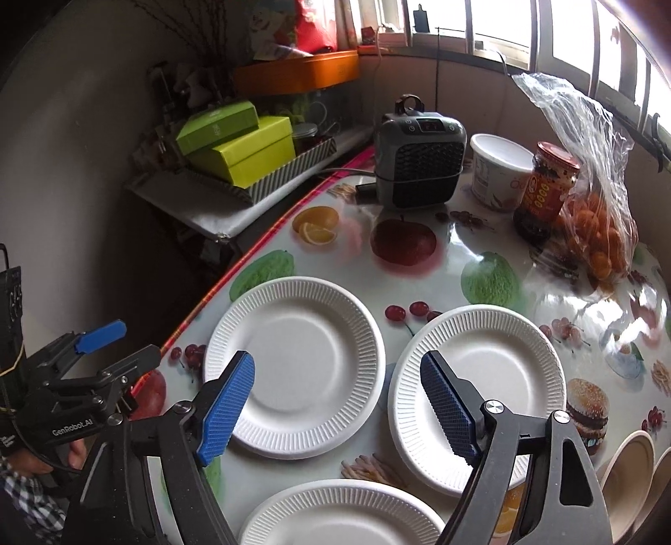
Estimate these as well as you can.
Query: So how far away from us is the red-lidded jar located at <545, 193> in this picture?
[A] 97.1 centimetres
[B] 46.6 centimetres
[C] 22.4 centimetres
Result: C
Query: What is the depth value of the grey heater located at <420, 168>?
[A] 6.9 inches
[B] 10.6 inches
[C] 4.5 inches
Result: B
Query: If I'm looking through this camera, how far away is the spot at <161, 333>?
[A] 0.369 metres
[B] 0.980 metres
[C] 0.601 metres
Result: B
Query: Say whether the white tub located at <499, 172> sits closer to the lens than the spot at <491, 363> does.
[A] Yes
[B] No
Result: B
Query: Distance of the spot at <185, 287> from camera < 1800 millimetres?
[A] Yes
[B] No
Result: A
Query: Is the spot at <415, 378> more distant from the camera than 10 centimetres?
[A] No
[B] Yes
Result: B
